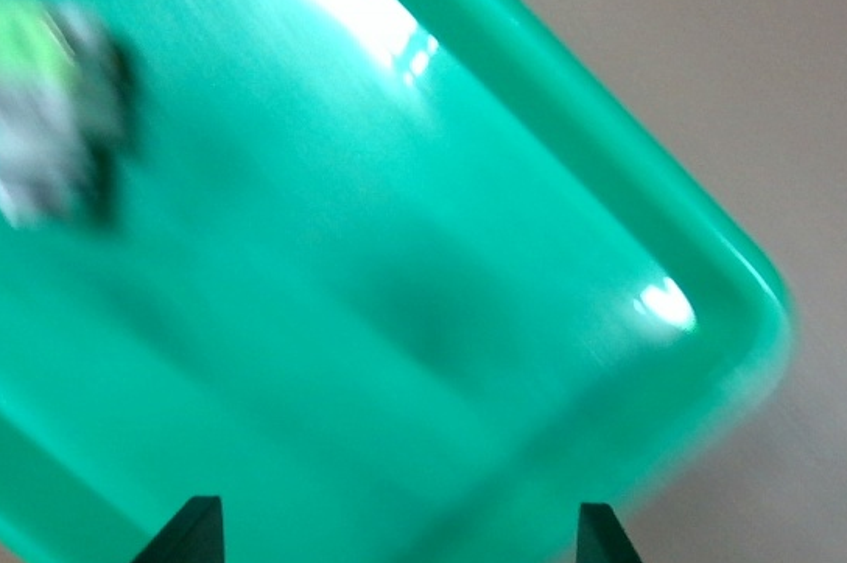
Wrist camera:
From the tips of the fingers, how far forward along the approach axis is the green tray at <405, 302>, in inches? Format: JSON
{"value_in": 2.0}

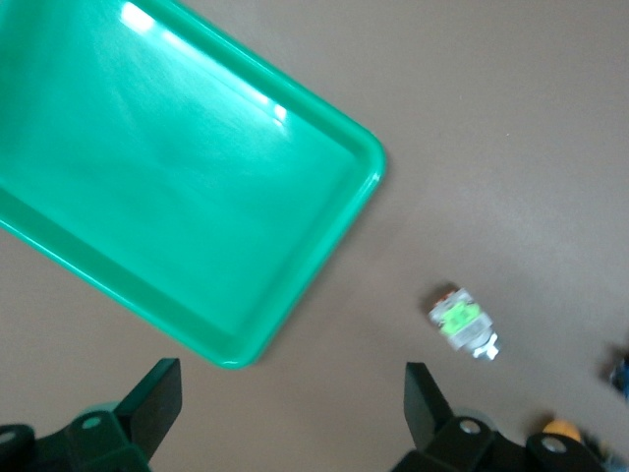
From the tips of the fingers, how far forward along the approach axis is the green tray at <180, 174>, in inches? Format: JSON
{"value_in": 7.4}

